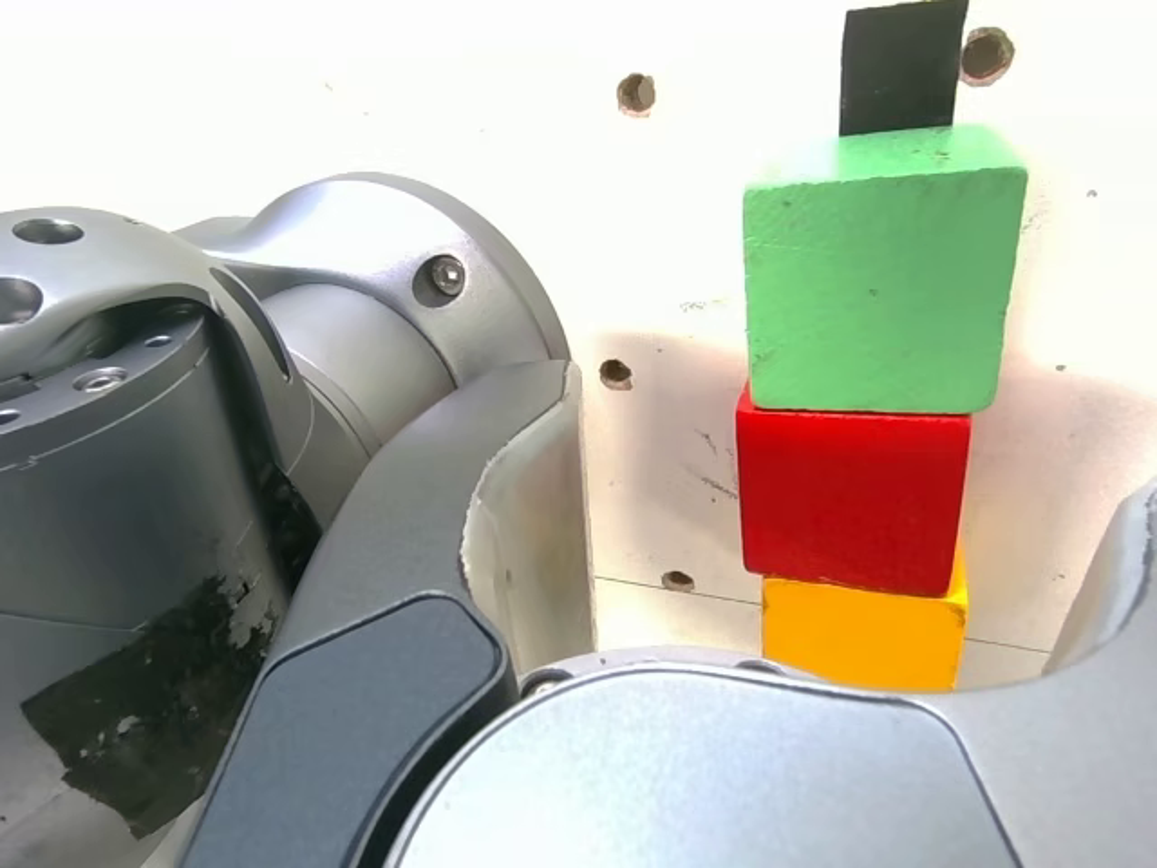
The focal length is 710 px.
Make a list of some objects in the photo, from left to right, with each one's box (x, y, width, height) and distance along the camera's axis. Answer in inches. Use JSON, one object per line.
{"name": "red block", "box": [736, 387, 235, 210], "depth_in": 5.2}
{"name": "green block", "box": [743, 127, 284, 287], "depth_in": 4.4}
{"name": "yellow block", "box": [763, 552, 204, 139], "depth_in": 6.0}

